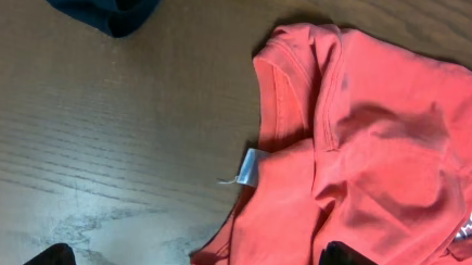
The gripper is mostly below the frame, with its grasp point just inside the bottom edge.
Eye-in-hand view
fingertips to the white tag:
20.8cm
